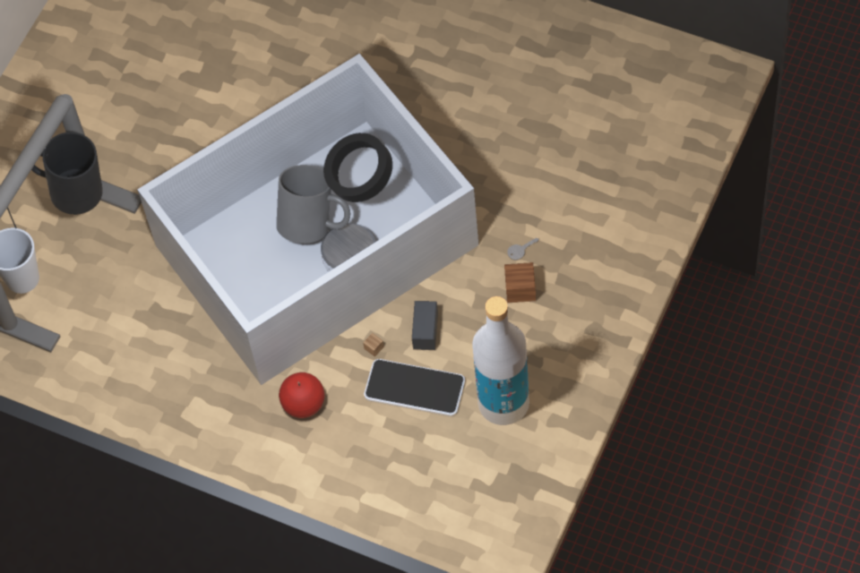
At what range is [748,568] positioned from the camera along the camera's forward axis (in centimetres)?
416.5

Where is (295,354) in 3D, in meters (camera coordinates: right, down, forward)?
(-0.201, 0.101, 3.598)

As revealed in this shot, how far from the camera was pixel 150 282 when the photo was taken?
3.702 m

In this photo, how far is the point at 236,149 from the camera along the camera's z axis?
11.952ft

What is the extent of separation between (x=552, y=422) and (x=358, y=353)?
312 millimetres

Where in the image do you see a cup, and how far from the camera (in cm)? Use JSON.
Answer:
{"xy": [18, 260], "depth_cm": 363.1}

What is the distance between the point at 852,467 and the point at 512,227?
0.911 m

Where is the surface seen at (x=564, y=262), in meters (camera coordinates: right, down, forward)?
(0.205, -0.036, 3.675)

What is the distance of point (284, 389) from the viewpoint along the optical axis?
353.8 cm

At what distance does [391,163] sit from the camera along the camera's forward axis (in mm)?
3607

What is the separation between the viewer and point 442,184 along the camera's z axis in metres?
3.642

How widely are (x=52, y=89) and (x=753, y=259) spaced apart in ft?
4.347

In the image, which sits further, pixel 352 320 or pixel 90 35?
pixel 90 35

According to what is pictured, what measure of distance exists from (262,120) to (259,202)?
0.174 metres

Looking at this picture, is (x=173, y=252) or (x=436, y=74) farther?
(x=436, y=74)

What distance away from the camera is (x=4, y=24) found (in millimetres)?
3854

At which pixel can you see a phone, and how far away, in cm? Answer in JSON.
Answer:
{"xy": [415, 387], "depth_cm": 358.0}

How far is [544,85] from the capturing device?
12.571ft
